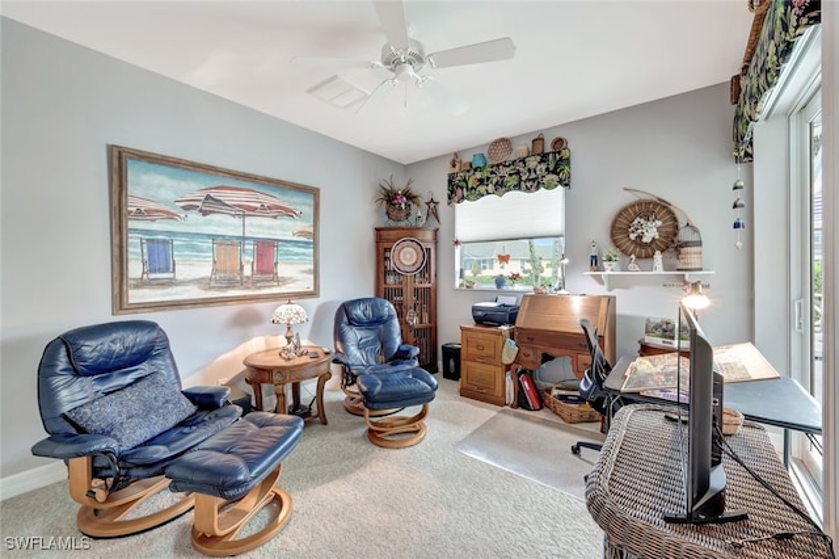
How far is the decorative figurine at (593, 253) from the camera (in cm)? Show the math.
Opposite edges: (593, 240), (594, 271)
Actual size ~ 30.0 cm
Apparent size = sqrt((594 - 593)**2 + (271 - 240)**2) = 31 px
Focal length ~ 340 px
Depth = focal length * actual size / apparent size = 340 * 30.0 / 31 = 329.0 cm
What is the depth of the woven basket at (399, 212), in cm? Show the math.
Opposite edges: (384, 211), (411, 212)
Actual size ~ 34.3 cm
Apparent size = sqrt((411 - 384)**2 + (212 - 211)**2) = 27 px
Depth = focal length * actual size / apparent size = 340 * 34.3 / 27 = 431.9 cm
